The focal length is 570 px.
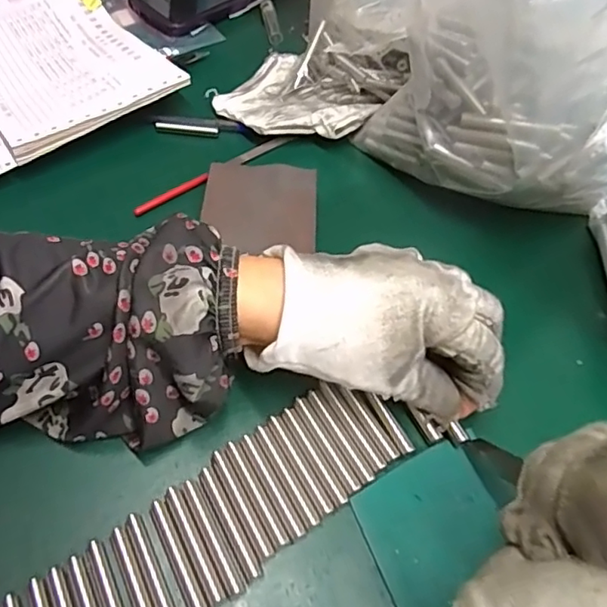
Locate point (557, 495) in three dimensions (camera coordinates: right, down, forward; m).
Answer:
(0.075, 0.056, 0.202)

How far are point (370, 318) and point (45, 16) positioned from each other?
445 millimetres

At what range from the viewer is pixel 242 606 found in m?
0.25

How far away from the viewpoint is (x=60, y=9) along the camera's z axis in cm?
48.0

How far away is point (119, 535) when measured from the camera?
10.07 inches

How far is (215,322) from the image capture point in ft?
0.81

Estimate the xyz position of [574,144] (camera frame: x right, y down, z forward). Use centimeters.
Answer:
(14.2, -8.7, 32.5)

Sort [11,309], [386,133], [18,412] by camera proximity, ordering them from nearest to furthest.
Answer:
[11,309], [18,412], [386,133]

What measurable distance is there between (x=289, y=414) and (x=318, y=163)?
0.641 feet

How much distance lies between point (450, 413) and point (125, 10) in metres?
0.47

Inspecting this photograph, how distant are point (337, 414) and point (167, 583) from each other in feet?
0.34

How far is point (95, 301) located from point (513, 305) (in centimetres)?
29.9

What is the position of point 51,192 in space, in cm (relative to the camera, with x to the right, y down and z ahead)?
(-18.5, -8.1, 39.2)

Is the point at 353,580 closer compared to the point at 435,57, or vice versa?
the point at 353,580

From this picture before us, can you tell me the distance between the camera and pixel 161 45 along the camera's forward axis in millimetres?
474

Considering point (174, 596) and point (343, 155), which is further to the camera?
point (343, 155)

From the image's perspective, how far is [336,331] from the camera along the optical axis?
0.25 m

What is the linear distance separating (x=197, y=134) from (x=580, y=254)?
270 millimetres

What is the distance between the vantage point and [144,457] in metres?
0.28

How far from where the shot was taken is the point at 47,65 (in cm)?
44.2

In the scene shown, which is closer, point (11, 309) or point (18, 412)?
point (11, 309)

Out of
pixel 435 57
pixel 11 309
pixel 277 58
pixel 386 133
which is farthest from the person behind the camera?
pixel 277 58

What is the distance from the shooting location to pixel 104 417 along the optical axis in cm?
27.2
